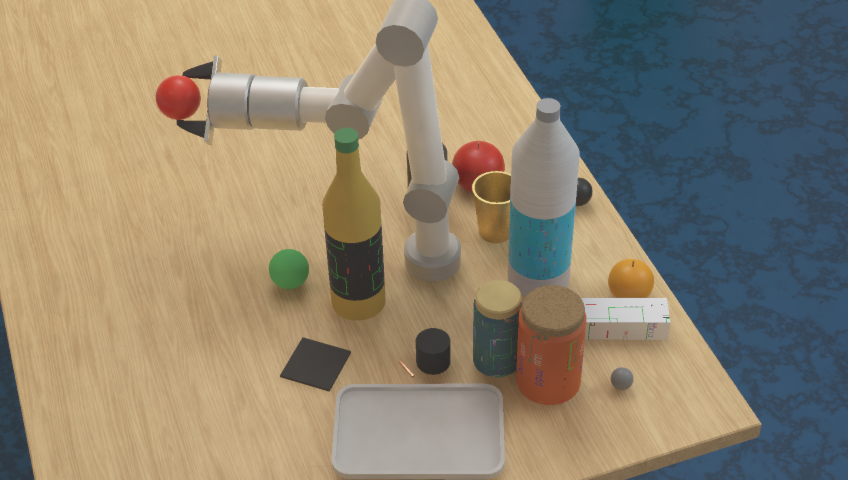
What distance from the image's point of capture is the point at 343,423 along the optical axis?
1.76 m

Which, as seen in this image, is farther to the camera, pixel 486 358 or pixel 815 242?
pixel 815 242

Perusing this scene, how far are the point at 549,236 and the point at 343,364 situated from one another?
1.063 feet

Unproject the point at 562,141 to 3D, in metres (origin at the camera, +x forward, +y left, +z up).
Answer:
(1.750, -0.177, 0.126)

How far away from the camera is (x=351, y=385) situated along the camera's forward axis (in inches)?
70.86

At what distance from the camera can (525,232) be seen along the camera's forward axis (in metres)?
1.84

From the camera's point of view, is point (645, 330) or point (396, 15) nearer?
point (396, 15)

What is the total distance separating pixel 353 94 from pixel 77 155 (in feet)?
1.91

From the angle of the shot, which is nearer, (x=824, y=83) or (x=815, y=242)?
(x=815, y=242)

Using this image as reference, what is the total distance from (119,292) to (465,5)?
2.807 feet

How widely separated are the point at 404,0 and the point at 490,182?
384 mm

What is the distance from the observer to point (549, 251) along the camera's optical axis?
185.2 centimetres

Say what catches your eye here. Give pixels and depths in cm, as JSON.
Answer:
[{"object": "ball", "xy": [622, 378], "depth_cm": 177.9}, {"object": "bottle", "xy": [542, 202], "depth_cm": 178.9}]

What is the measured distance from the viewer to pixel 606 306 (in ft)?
6.09

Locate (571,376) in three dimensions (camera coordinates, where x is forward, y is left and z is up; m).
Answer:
(1.749, -0.188, -0.174)

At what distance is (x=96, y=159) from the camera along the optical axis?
2150mm

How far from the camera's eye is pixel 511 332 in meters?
1.76

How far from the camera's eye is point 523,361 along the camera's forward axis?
1746 mm
